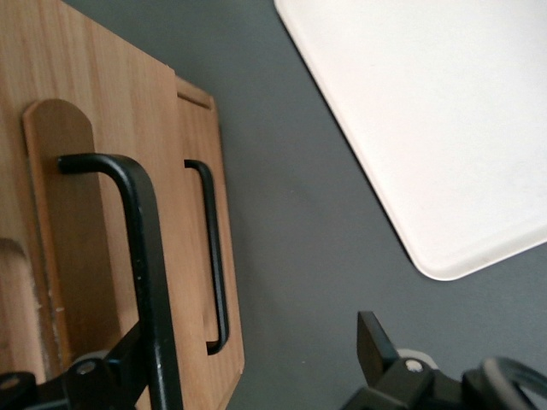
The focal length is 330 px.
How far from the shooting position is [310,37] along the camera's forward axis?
360 millimetres

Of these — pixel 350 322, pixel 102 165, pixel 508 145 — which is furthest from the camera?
pixel 350 322

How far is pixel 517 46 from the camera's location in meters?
0.32

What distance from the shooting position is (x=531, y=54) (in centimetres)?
32.3

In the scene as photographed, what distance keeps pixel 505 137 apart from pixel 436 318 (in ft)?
0.69

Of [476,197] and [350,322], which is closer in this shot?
[476,197]

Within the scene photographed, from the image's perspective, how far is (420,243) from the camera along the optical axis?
14.37 inches

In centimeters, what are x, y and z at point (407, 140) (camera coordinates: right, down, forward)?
(14.0, -7.0, 35.5)

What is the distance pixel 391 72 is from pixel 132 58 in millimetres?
261

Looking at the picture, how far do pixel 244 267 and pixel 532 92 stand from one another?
36.3 centimetres

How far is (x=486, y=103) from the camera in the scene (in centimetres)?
33.6

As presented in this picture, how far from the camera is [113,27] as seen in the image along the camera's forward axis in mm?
402

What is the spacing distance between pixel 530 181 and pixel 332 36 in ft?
0.84

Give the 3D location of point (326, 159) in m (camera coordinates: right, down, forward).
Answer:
(0.056, -0.052, 0.375)

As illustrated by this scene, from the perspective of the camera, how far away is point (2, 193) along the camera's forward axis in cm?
11.8

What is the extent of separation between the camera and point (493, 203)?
1.136ft

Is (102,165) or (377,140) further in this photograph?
(377,140)

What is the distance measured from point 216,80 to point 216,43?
0.139ft

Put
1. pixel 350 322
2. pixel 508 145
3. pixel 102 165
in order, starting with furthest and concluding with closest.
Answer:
pixel 350 322 → pixel 508 145 → pixel 102 165

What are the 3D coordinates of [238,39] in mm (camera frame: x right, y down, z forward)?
(-44, -190, 376)

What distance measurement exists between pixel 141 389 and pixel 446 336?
0.36 meters

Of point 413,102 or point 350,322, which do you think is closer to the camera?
point 413,102

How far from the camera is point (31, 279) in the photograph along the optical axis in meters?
0.12
